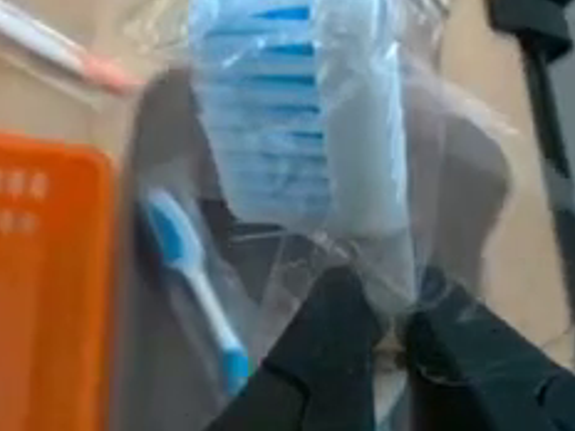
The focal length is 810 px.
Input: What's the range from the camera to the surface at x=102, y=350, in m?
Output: 0.231 m
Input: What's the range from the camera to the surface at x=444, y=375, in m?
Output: 0.078 m
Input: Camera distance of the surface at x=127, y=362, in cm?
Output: 29.1 cm
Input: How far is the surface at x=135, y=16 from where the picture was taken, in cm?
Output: 34.5 cm
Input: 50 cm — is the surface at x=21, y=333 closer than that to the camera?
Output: Yes
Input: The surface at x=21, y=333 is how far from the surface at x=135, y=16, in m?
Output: 0.145 m
